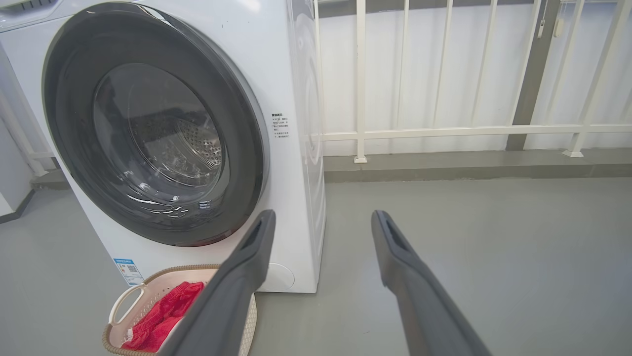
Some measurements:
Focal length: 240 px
(1) In terms of distance from the camera, does pixel (321, 235) exceed pixel (145, 307)?
Solution: yes
(2) Estimate the camera's range to pixel (338, 121). (Unit: inches)
Solution: 49.2
(3) Which is the far one, pixel (511, 78) or pixel (227, 159)?
Solution: pixel (511, 78)
(4) How far from the camera would you say pixel (393, 158) is? (Unit: inches)
Solution: 52.3
